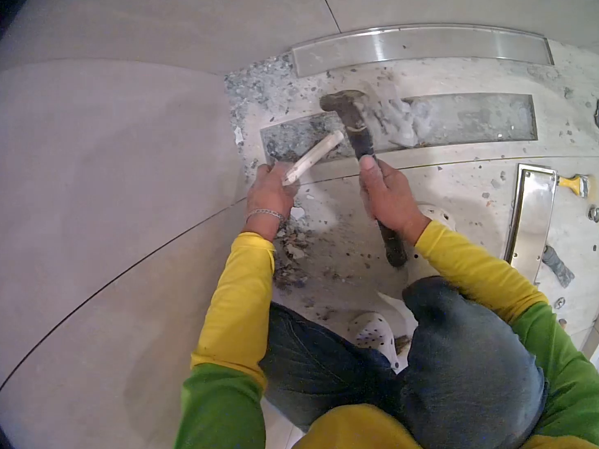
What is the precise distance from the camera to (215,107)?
0.480 m

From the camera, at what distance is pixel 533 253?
37.9 centimetres

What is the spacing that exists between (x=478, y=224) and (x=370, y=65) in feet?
1.320

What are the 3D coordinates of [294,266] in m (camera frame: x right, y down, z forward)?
(-0.014, 0.101, 0.612)

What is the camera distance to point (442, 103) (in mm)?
423

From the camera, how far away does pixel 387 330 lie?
565 millimetres

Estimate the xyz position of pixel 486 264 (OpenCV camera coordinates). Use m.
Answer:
(0.251, 0.053, 0.272)

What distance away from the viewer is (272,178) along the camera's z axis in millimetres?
422

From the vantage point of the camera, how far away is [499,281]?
0.828ft

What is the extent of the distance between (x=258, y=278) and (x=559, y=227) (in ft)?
2.243

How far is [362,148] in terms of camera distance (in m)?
0.315

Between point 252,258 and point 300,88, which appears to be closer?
point 252,258

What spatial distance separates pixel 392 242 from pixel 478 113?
34.2cm

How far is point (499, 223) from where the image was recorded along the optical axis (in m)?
0.421

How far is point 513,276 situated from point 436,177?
259 mm

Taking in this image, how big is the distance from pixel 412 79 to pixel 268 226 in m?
0.389

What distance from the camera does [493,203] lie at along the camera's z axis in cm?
41.5

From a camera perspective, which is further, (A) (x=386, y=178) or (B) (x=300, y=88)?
(B) (x=300, y=88)

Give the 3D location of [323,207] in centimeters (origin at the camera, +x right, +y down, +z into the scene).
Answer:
(5.2, -3.7, 54.1)

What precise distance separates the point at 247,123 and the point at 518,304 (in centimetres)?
60.2

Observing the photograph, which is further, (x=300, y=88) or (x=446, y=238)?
(x=300, y=88)
